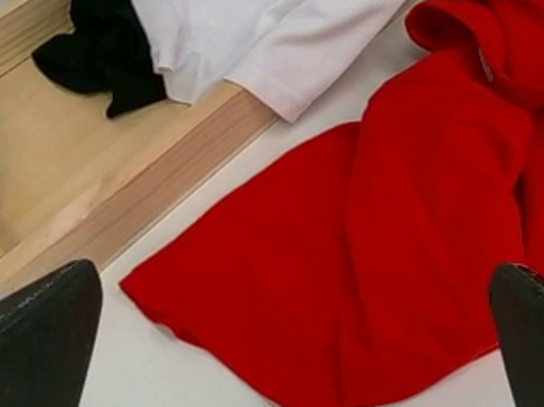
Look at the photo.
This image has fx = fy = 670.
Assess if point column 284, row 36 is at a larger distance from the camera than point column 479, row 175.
yep
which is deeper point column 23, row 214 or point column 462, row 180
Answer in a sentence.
In terms of distance to the camera, between point column 23, row 214 and point column 462, row 180 the larger belongs to point column 23, row 214.
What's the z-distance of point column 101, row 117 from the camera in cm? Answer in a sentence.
The camera is separated from point column 101, row 117 by 52.5 centimeters.
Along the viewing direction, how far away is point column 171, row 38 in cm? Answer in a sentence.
The camera is separated from point column 171, row 38 by 49.3 centimeters.
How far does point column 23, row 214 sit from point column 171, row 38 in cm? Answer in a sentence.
As the crow flies, point column 171, row 38 to point column 23, row 214 is 16.5 centimeters.
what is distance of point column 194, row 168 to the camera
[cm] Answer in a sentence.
The distance from the camera to point column 194, row 168 is 46.3 centimeters.
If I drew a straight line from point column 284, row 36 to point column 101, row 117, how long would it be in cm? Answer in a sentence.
Point column 101, row 117 lies at a distance from point column 284, row 36 of about 16.0 centimeters.
